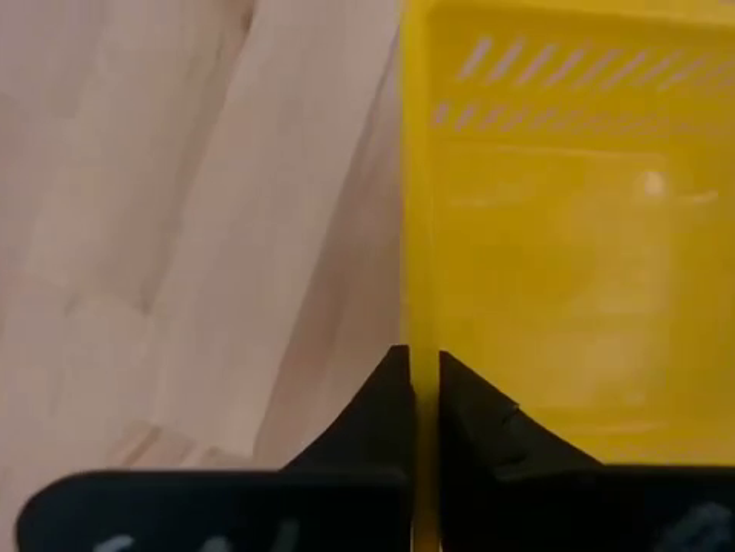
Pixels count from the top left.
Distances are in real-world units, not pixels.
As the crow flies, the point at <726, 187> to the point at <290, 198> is 15 cm.
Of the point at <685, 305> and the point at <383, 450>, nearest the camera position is the point at <383, 450>.
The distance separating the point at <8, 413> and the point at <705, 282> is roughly 24 cm.
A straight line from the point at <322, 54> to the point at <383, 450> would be 15 cm long.
